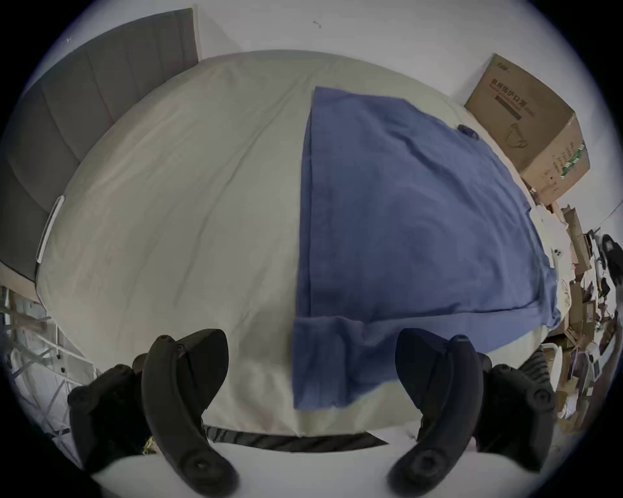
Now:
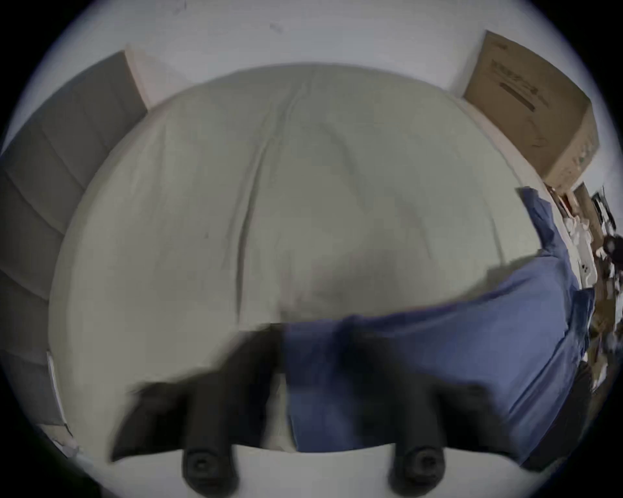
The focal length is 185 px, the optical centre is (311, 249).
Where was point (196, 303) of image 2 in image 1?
[258, 108]
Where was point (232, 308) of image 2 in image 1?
[277, 110]
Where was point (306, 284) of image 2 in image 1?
[313, 109]
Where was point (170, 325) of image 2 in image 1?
[238, 114]
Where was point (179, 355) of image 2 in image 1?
[238, 122]
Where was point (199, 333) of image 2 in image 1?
[256, 115]
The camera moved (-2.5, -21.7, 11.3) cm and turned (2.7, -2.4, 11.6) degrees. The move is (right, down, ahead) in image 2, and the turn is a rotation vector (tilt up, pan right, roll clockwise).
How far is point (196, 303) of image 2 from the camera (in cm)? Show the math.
In image 1: (258, 108)
Lens distortion: too large to triangulate
Depth by eye ≈ 11.3 cm
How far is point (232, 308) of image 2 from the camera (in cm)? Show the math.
In image 1: (277, 110)
Lens distortion: too large to triangulate
Depth by eye ≈ 11.3 cm
